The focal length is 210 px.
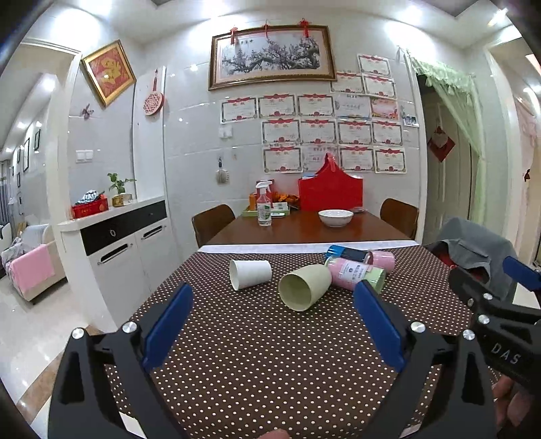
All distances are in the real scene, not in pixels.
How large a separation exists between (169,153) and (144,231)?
668mm

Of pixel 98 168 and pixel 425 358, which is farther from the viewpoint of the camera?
pixel 98 168

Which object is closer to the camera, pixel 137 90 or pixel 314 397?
pixel 314 397

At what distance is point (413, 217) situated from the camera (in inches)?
35.78

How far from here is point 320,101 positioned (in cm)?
127.7

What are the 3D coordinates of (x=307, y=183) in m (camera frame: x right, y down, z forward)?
(0.223, -0.265, 1.270)

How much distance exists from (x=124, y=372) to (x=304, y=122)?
1536 mm

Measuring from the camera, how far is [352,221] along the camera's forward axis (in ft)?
3.308

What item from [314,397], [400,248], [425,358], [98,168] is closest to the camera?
[425,358]

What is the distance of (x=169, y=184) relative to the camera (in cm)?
155.3

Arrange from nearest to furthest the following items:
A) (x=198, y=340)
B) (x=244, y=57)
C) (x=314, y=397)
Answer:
(x=314, y=397)
(x=198, y=340)
(x=244, y=57)

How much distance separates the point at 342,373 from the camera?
22.9 centimetres

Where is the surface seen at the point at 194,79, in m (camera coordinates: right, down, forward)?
(-0.624, -1.186, 1.293)

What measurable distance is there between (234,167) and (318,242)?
977 mm

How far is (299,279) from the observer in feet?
1.380

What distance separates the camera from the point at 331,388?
0.207m

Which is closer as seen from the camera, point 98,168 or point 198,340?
point 198,340

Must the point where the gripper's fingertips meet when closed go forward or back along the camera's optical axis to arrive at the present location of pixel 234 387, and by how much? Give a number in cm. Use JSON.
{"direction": "forward", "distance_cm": 8.8}

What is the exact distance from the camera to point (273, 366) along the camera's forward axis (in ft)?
0.846

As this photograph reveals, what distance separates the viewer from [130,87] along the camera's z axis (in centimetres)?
125.1

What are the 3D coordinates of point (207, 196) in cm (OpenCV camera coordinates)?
(-50.2, -23.5, 154.7)

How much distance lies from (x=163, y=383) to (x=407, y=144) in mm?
1836

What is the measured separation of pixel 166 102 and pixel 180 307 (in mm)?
1870

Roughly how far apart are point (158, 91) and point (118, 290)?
1.554 metres

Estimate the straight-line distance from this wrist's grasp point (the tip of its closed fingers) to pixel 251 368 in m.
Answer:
0.216

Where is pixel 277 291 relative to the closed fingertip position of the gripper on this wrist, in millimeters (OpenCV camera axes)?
(12, 115, 334)

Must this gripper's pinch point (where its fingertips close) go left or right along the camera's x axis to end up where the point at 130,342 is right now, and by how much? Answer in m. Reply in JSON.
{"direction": "left", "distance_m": 0.051}
